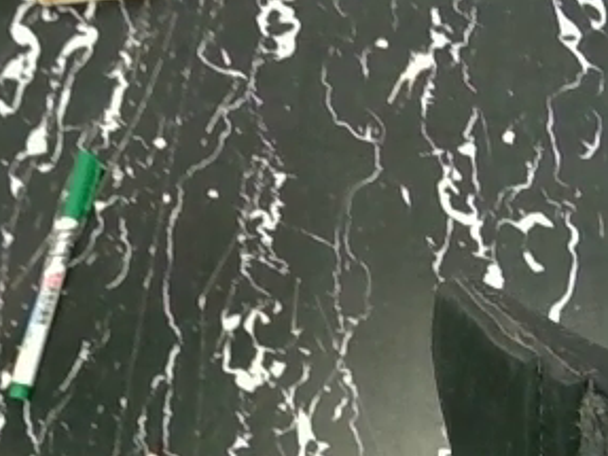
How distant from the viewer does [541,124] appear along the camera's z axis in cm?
42.5

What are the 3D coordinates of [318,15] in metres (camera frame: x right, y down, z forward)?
(0.008, -0.123, 0.481)

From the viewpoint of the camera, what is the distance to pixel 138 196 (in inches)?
17.92

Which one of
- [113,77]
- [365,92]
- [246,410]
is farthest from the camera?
[113,77]

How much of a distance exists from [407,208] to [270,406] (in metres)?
0.118

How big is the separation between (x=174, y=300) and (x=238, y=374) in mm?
53

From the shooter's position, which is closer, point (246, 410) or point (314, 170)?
point (246, 410)

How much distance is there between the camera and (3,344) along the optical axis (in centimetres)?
43.4

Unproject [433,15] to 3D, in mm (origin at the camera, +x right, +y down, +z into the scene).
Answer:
(71, -117, 465)

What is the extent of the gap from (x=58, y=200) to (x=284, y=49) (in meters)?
0.155

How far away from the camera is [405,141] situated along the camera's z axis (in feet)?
1.432

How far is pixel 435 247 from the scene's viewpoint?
41.0 centimetres

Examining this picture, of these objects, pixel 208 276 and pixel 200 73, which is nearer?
pixel 208 276

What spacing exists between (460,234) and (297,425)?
11.9cm

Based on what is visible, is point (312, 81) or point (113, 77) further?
point (113, 77)

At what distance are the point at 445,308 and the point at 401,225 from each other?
276 mm

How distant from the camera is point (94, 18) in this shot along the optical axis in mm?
517

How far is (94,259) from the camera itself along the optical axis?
17.51 inches

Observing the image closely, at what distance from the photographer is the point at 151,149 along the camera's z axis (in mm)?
466

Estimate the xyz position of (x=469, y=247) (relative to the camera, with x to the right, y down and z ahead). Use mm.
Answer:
(78, 9, 406)

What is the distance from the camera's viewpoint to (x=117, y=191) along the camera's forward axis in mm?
459

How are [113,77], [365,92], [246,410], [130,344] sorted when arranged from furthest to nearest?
[113,77], [365,92], [130,344], [246,410]

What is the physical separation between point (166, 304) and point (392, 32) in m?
0.194
